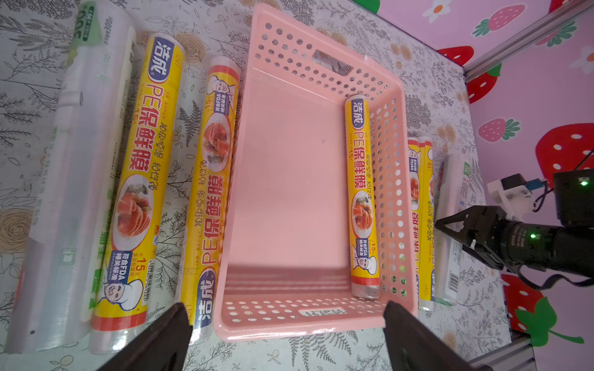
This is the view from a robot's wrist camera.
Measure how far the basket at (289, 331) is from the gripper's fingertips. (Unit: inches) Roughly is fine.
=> 5 in
